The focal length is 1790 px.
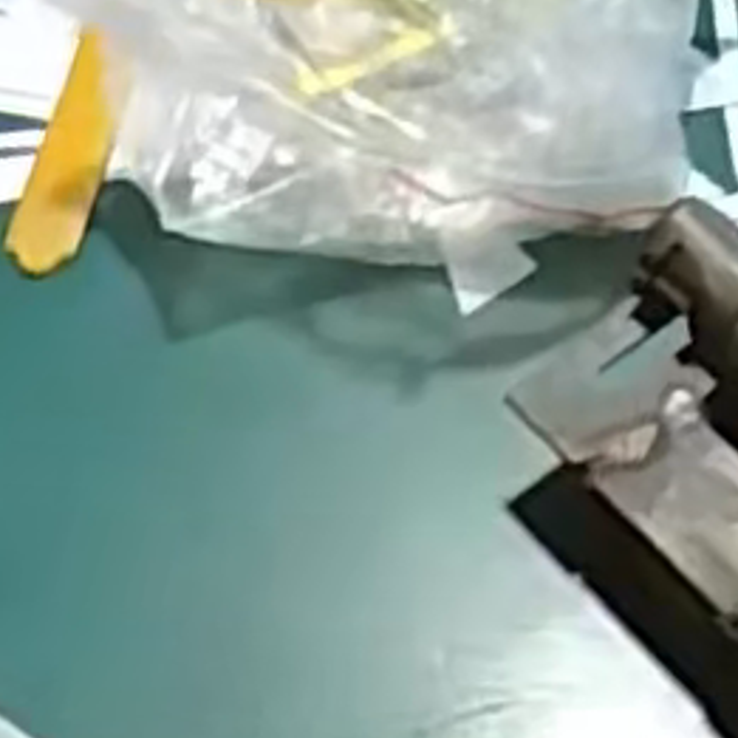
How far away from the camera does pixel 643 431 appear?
393 millimetres

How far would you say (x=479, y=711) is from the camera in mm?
396

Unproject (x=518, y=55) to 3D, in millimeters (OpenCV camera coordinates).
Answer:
(35, -74, 418)

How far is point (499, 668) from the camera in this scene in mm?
400

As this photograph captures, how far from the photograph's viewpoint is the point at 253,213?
449 millimetres

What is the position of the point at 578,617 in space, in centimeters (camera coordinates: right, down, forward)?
(4.7, 5.5, 40.3)

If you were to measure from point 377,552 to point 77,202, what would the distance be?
0.431 ft

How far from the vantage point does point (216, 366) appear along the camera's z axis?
1.512 ft

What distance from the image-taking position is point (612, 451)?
39.1 cm

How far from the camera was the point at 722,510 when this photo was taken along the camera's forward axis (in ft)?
1.247

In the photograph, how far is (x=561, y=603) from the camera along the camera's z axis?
405 mm

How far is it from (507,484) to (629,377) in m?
0.042

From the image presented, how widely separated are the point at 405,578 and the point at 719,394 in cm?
8.4

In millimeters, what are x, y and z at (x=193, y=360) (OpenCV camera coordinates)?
(-44, -3, 463)

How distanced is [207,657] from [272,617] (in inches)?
0.66

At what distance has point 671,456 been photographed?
1.271 ft

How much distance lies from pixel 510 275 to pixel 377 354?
4.0 centimetres
